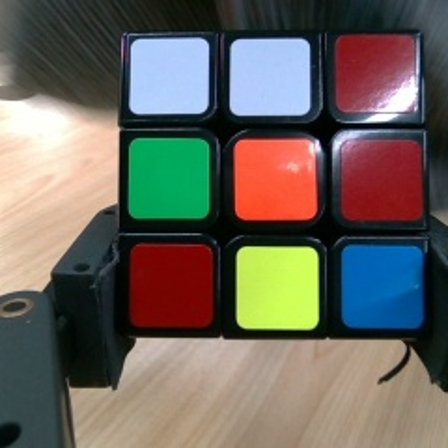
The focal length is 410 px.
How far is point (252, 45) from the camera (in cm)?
8.3
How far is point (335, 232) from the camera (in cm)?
8.5
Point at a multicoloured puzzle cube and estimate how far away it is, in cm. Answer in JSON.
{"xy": [275, 243], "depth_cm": 8.3}
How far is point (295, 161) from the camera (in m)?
0.083
